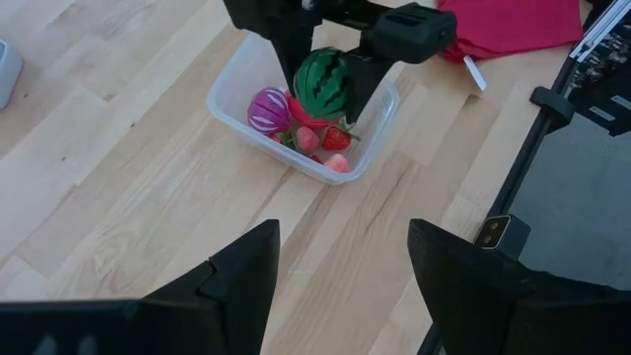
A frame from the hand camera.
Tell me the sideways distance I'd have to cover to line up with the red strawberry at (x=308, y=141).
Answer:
Left 2.3 cm
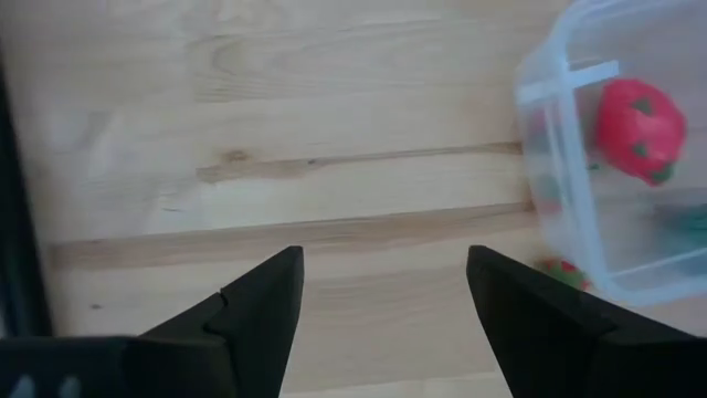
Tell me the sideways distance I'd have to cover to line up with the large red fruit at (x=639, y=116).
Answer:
Right 17.2 cm
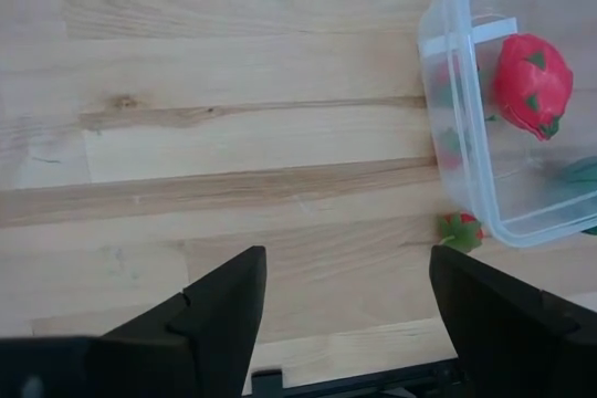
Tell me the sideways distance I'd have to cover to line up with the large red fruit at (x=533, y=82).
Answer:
Right 13.5 cm
